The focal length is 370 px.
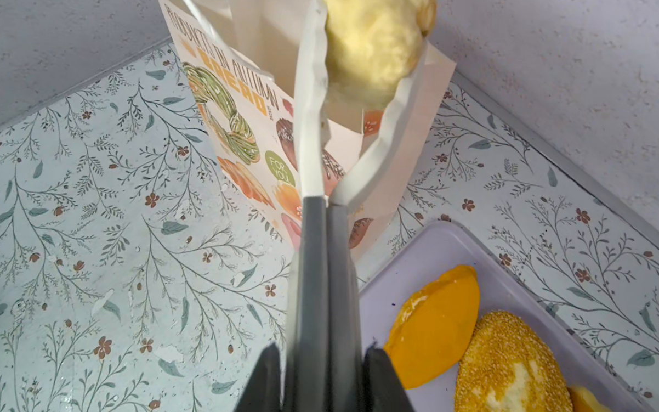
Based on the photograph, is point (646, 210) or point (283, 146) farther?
point (646, 210)

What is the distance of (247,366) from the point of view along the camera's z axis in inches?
16.12

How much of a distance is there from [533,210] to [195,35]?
0.447 m

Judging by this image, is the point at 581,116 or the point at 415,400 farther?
the point at 581,116

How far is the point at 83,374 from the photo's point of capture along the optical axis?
1.321ft

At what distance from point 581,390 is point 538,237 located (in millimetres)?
166

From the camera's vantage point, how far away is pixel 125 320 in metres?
0.424

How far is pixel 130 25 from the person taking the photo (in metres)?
0.599

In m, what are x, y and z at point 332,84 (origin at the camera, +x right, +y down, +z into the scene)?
(0.001, -0.042, 0.131)

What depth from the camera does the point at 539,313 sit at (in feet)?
1.418

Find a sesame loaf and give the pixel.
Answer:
(515, 405)

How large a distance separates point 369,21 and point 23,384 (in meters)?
0.487

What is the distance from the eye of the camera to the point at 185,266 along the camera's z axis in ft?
1.471

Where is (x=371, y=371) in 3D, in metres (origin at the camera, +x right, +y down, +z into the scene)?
(0.009, 0.034, 0.087)

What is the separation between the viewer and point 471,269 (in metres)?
0.397

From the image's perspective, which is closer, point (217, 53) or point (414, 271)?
point (217, 53)

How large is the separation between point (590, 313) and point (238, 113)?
43.9 cm

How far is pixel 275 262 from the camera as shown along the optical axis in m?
0.454
